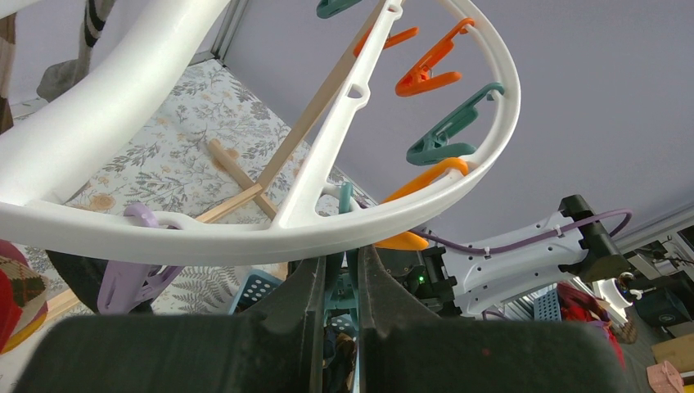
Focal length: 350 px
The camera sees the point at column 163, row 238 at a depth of 9.7 cm.
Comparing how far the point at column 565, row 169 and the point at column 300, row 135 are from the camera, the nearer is the point at column 300, row 135.
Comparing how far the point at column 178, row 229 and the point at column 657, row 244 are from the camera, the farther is the point at column 657, row 244.
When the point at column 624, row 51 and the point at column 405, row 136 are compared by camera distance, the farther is the point at column 405, row 136.
